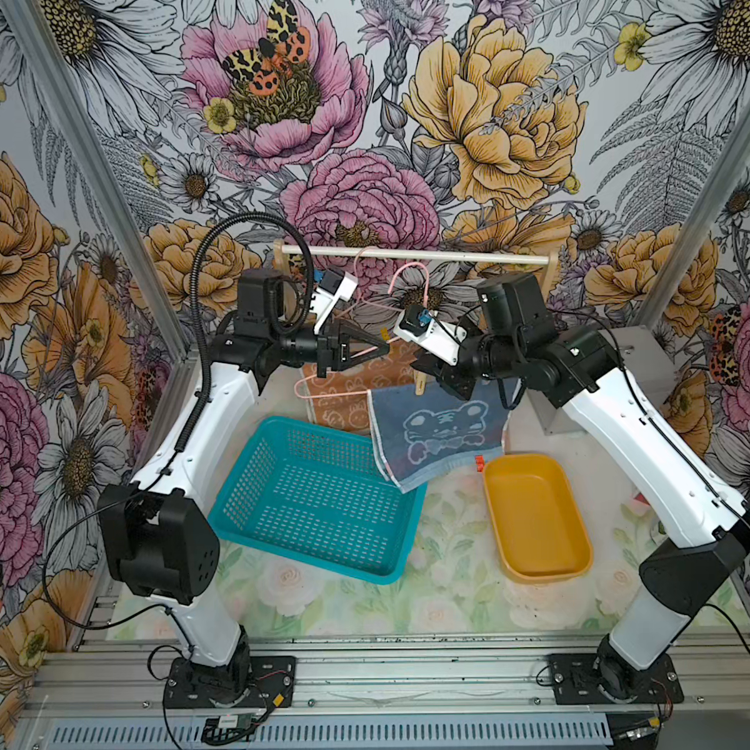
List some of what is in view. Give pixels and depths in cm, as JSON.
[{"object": "yellow plastic tray", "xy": [537, 520], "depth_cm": 91.5}]
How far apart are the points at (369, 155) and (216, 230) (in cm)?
47.5
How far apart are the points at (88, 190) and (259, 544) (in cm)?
73.4
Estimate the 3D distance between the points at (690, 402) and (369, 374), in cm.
71.7
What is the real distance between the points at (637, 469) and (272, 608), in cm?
64.7
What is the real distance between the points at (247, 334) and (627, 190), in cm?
82.0
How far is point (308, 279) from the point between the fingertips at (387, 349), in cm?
15.1
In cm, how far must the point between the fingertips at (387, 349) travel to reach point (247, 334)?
19.7
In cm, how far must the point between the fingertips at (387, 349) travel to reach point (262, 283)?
19.8
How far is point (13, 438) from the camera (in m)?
0.716
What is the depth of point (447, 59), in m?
0.791
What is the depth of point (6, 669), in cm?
70.3
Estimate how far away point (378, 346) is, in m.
0.691
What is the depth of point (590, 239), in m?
1.044
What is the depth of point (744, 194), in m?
0.895
